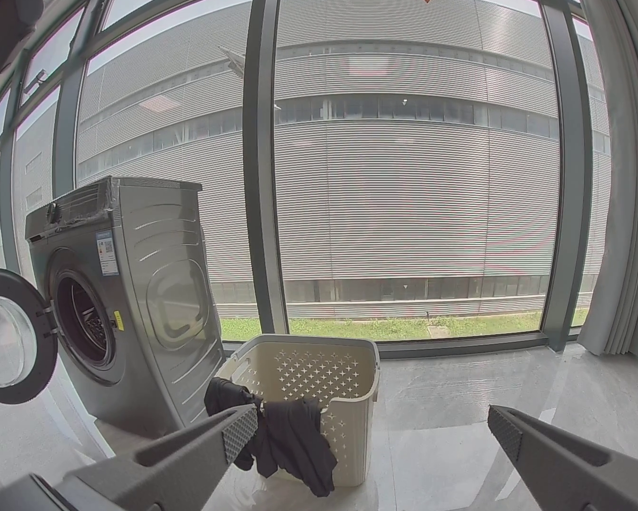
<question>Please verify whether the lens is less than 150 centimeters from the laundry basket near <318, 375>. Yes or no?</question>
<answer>yes</answer>
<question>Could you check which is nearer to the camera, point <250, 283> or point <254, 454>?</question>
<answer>point <254, 454></answer>
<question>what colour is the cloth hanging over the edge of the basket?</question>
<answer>it's black.</answer>
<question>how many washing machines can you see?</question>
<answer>just one</answer>
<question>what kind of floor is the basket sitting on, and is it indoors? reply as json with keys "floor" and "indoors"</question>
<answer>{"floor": "shiny light grey tile", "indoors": true}</answer>
